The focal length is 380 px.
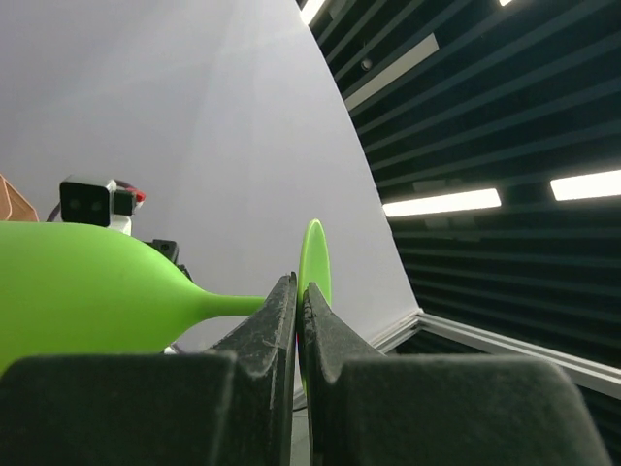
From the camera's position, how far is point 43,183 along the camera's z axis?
746 mm

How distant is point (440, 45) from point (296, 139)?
1.758 meters

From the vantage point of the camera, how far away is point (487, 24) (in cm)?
189.4

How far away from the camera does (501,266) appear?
2.665 metres

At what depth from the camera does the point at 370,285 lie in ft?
3.228

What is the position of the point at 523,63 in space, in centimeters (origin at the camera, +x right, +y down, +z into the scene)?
(108.9, -85.1, 185.8)

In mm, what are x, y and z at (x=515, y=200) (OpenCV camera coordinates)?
(1297, -215, 2305)

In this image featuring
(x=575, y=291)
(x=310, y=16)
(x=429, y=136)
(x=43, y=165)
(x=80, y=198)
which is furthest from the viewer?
(x=310, y=16)

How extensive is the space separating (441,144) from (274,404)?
2.722m

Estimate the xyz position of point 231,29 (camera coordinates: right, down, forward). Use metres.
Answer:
(-0.163, -0.467, 0.854)

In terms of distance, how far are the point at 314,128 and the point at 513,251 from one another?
7.034 ft

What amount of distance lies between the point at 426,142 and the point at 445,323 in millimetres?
1984

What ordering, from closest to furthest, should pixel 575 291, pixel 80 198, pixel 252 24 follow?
pixel 80 198 → pixel 252 24 → pixel 575 291

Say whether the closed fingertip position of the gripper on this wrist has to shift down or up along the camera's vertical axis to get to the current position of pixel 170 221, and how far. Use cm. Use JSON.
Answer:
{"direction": "up", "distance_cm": 4.8}

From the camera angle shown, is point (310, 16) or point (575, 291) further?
point (310, 16)

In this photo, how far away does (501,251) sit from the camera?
2.606 meters

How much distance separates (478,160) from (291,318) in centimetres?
256.6

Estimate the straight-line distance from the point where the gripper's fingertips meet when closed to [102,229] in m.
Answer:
0.096

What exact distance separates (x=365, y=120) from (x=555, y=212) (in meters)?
1.536

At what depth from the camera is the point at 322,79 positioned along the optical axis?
3.035 feet

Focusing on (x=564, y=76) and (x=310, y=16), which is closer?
(x=564, y=76)

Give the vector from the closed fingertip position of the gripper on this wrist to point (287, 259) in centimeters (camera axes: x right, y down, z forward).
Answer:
(-3.5, 3.7, 74.6)

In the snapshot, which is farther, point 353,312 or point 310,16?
point 310,16

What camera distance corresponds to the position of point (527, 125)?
6.571ft

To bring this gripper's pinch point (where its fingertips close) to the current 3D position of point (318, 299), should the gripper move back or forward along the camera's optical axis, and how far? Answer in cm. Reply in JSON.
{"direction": "back", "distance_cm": 3.6}

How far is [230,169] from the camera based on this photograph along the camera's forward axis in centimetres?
84.9

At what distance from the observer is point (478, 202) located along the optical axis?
247.4cm
